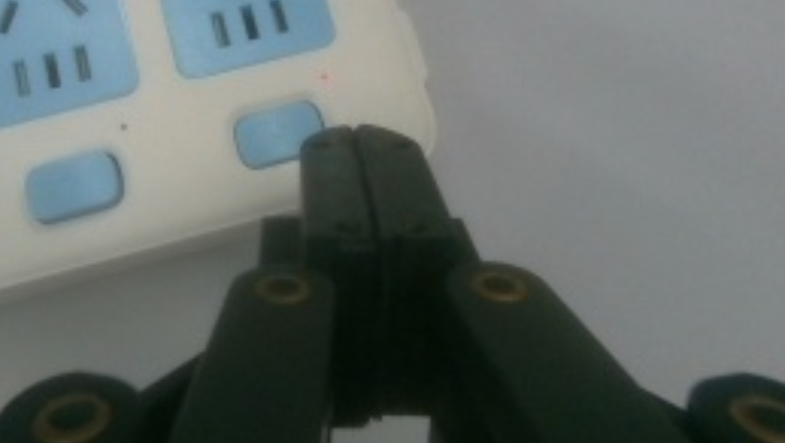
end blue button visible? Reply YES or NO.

YES

